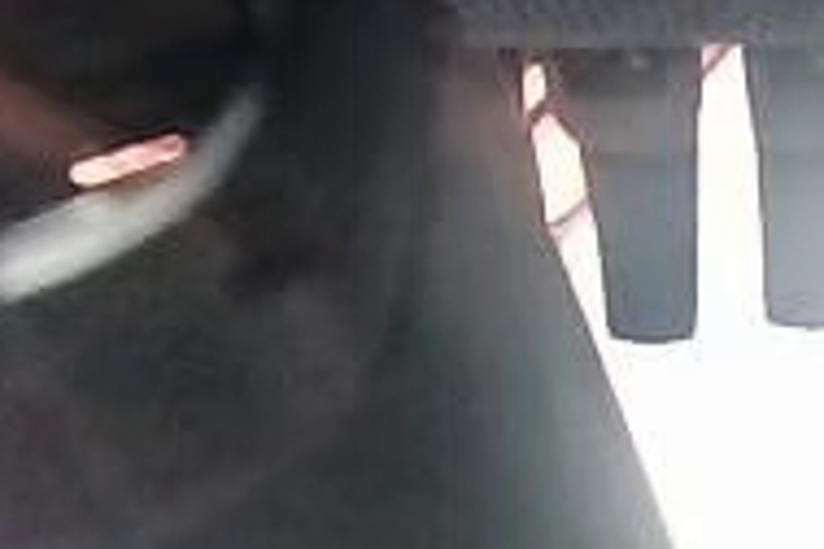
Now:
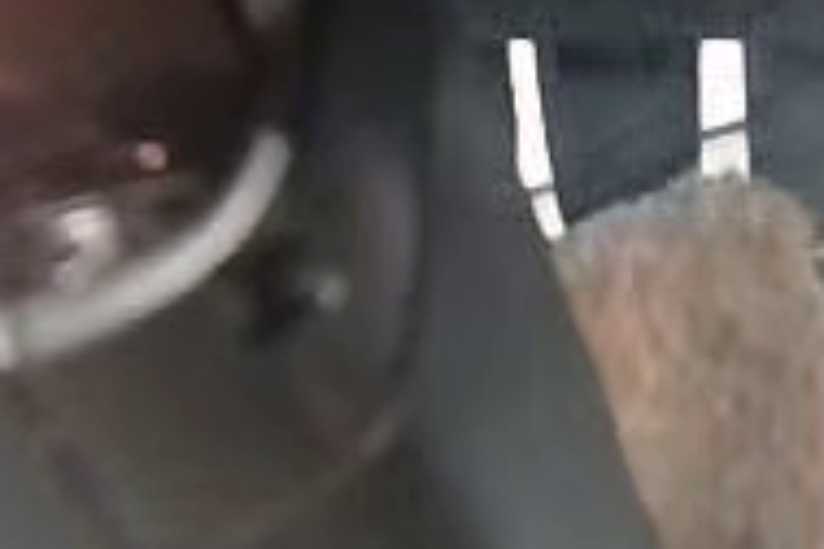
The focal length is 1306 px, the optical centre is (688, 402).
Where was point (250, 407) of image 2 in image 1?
on the gripper
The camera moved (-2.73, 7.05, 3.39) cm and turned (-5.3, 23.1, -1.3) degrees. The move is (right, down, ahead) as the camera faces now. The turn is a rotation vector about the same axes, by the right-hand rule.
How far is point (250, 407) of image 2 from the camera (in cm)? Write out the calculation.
Same point in image 1: it moves with the camera, so can't triangulate
Depth ≈ 5.3 cm
